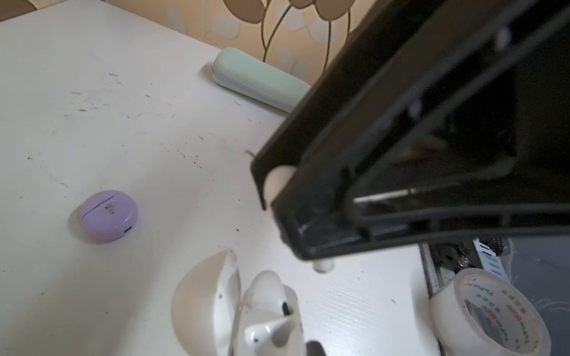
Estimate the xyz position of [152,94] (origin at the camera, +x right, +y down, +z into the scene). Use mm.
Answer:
(-206, -121, 441)

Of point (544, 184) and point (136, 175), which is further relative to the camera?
point (136, 175)

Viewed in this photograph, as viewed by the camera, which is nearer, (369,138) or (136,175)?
(369,138)

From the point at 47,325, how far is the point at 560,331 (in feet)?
1.846

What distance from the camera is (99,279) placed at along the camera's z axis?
0.784 ft

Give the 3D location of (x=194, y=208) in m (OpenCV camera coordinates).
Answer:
(-0.104, 0.033, 0.322)

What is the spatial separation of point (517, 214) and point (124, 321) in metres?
0.264

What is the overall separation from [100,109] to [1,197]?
0.162m

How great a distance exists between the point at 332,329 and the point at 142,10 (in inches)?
29.19

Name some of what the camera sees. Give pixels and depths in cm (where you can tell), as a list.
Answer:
- closed lilac case (109, 215): 26.0 cm
- tape roll (490, 329)
- seated bud (263, 294): 9.5 cm

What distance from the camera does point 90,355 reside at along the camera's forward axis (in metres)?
0.201

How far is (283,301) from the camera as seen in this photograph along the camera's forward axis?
0.095 meters

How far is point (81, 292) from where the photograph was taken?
22.8 centimetres

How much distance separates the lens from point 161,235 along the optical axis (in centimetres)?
28.6

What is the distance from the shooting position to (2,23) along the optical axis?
17.52 inches

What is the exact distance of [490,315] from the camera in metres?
0.340

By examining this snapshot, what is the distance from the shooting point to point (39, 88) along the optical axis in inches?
14.62

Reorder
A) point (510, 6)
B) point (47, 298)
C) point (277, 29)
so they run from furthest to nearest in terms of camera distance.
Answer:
1. point (277, 29)
2. point (47, 298)
3. point (510, 6)
